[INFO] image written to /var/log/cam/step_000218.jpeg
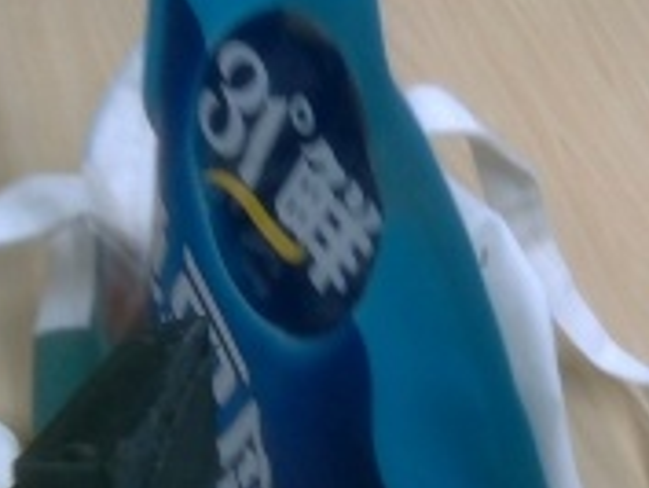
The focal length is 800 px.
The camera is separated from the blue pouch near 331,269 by 15 centimeters.
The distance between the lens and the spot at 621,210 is 43 centimeters.
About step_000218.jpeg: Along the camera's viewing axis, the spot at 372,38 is 13 centimeters out.
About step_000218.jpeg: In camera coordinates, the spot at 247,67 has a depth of 15 centimeters.
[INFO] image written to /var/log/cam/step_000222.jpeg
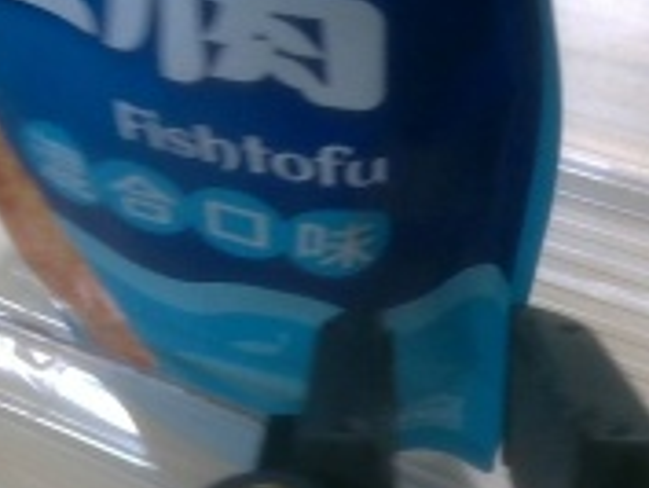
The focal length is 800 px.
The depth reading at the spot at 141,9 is 10 centimeters.
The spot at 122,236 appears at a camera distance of 14 centimeters.
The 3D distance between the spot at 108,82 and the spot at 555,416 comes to 7 centimeters.
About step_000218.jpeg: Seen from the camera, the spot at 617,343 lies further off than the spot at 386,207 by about 25 centimeters.
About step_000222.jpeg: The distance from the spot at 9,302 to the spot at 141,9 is 16 centimeters.
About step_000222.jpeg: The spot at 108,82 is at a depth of 11 centimeters.
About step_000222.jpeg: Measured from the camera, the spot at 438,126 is 9 centimeters away.
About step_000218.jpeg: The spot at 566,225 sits 42 centimeters from the camera.
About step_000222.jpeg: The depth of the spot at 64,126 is 12 centimeters.
